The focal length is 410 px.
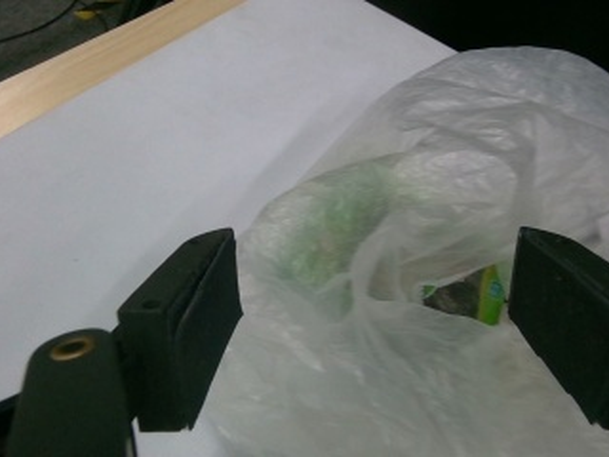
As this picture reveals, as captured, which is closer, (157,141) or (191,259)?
(191,259)

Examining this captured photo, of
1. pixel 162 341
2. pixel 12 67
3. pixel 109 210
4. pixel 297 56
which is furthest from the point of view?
pixel 12 67

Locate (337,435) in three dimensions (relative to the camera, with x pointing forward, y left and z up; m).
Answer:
(0.202, -0.017, -0.102)

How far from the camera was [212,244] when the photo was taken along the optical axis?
0.090 meters

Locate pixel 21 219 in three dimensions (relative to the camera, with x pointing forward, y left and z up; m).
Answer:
(0.250, 0.163, 0.005)

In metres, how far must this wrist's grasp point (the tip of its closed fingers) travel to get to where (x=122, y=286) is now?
0.176

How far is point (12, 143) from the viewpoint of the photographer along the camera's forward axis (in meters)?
0.276

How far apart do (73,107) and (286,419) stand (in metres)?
0.254

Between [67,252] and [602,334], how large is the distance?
25.7 cm

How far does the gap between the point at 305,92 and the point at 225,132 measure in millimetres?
85

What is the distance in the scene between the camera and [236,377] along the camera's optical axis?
0.717 ft

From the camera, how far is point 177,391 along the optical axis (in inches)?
2.77

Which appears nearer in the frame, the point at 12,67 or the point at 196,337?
the point at 196,337

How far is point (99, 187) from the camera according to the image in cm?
27.0

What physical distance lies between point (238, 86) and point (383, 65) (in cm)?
14.6

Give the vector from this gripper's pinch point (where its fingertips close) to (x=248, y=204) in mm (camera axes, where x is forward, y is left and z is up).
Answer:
(171, 56, 24)

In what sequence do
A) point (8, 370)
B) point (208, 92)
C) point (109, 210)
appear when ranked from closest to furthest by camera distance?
point (8, 370) < point (109, 210) < point (208, 92)

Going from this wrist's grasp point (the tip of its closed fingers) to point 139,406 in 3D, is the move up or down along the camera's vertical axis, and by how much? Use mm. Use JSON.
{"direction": "down", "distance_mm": 22}

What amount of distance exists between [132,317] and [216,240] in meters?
0.028

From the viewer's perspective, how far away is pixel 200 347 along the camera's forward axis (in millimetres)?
78

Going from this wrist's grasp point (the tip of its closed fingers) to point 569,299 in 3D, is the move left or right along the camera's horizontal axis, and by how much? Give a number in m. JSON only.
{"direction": "right", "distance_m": 0.033}

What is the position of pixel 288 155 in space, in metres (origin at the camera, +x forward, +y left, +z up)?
(0.313, 0.012, 0.055)

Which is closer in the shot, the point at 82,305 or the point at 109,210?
the point at 82,305

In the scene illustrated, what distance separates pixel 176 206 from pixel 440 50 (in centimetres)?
32.7

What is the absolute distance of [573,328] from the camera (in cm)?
7.4

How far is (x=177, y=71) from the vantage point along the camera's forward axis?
337 millimetres

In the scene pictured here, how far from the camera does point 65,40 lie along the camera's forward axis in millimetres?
1256
